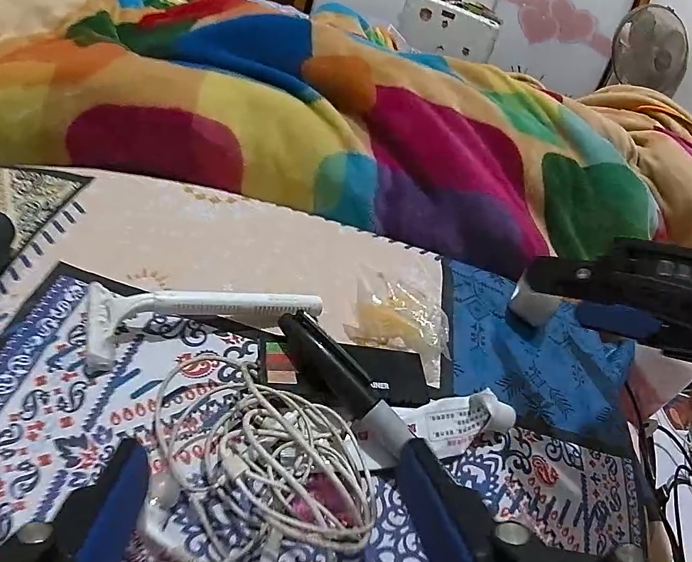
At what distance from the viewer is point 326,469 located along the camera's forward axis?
0.454ft

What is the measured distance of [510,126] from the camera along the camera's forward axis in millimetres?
356

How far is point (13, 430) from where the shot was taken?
11.7cm

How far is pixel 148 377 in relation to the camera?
0.500ft

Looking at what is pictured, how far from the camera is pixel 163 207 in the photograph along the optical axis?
22.8 cm

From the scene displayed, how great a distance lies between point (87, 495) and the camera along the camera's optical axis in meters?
0.073

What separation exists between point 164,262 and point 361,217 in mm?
157

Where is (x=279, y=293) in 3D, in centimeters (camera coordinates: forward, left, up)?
(20.6, 3.1, -0.6)

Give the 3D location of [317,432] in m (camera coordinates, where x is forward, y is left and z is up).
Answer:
(0.148, 0.009, -0.053)

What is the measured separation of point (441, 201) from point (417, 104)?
84mm

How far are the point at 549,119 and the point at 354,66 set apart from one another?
0.209 metres

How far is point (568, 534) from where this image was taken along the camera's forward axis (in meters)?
0.155

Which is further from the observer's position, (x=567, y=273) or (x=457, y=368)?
(x=457, y=368)

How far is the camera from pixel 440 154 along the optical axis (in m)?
0.320

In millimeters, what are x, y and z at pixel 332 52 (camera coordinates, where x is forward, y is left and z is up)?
(345, 4, 200)

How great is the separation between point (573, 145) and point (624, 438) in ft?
0.940

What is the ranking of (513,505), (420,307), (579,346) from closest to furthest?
(513,505), (420,307), (579,346)

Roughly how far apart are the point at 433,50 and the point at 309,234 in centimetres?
151.9

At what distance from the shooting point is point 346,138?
320mm

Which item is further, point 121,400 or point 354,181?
point 354,181

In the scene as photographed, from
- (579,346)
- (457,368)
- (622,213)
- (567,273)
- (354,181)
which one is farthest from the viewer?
(622,213)

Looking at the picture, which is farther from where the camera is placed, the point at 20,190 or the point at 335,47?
the point at 335,47

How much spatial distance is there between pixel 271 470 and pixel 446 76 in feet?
1.186
